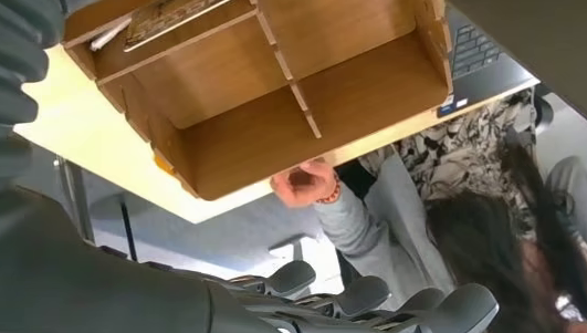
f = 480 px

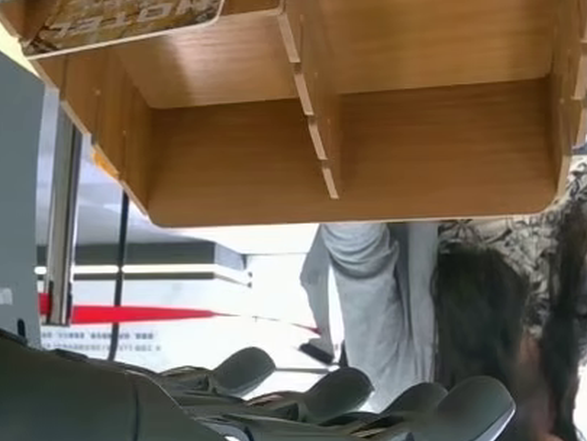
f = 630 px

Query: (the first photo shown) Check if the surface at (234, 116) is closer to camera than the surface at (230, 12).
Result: no
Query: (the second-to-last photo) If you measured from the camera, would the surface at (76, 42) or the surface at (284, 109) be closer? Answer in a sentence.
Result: Depth-wise, of the surface at (76, 42) and the surface at (284, 109), the nearer is the surface at (76, 42).
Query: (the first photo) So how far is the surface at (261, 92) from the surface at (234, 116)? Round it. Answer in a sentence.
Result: The Euclidean distance from the surface at (261, 92) to the surface at (234, 116) measures 1 inch.
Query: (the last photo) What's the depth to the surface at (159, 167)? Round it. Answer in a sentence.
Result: Along the camera's viewing axis, the surface at (159, 167) is 12 inches out.
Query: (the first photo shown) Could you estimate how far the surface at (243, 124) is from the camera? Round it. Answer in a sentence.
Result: The surface at (243, 124) appears at a camera distance of 14 inches.
